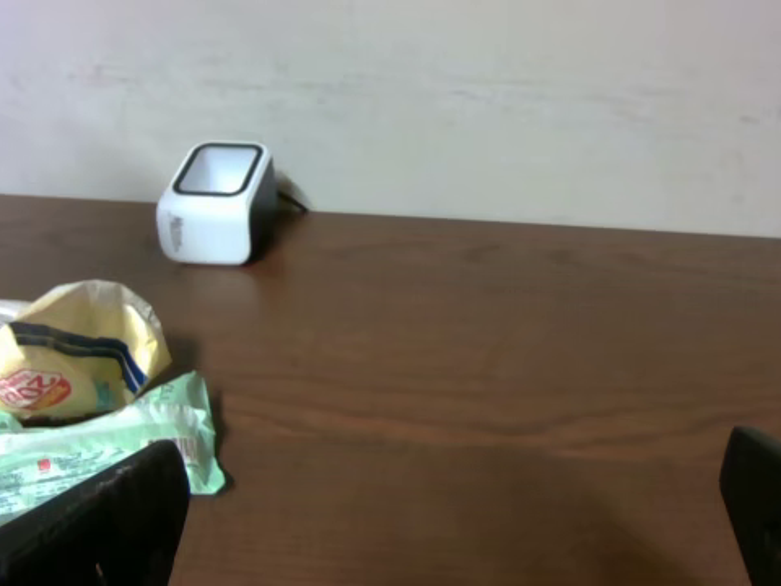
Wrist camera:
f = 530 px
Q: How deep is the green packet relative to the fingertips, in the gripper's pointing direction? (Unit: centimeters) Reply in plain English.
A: Close to 12.7 centimetres.
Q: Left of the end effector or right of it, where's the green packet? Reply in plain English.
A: Left for the green packet.
